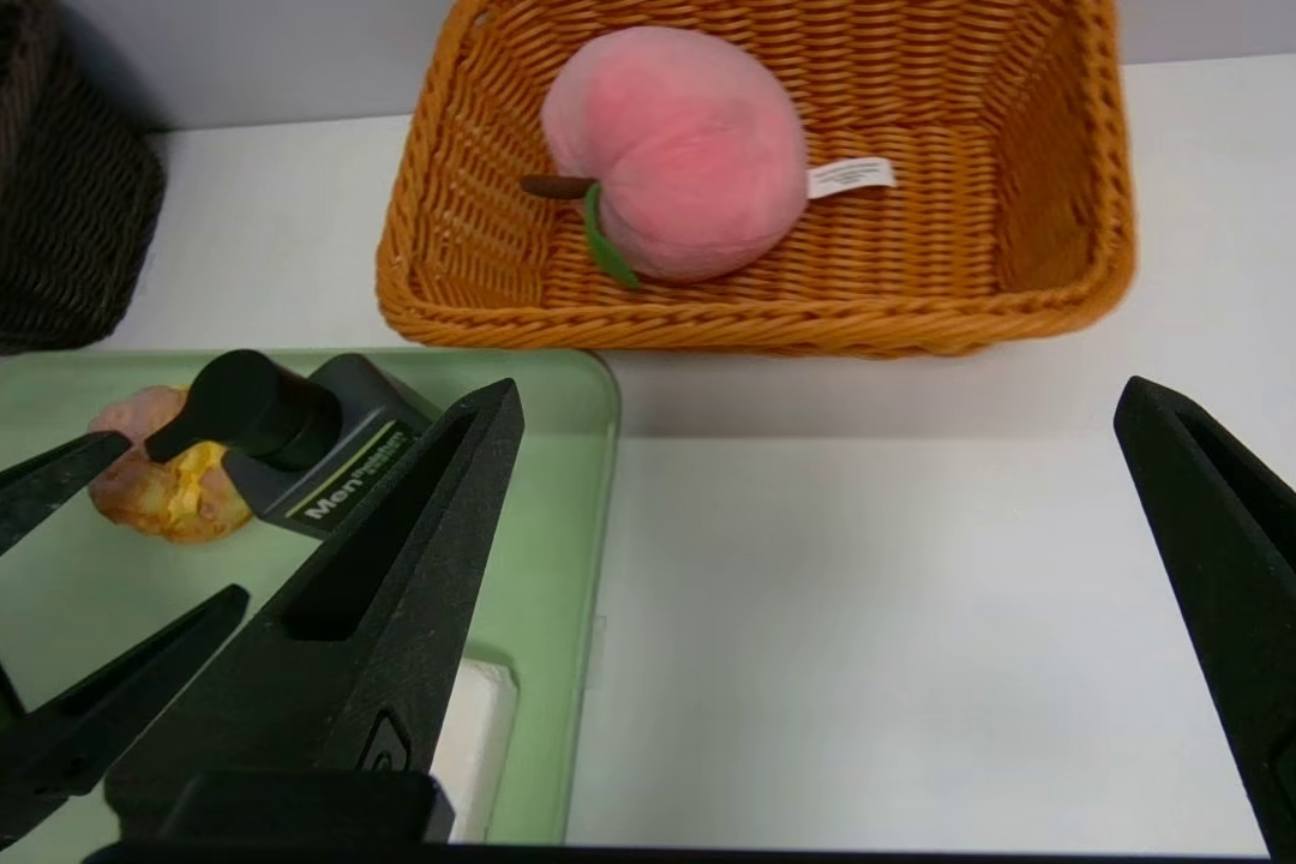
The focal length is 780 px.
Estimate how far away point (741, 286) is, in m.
0.38
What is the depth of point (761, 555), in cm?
34.4
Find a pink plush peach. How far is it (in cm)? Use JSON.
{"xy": [678, 157], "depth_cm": 31.0}
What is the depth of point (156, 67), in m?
0.45
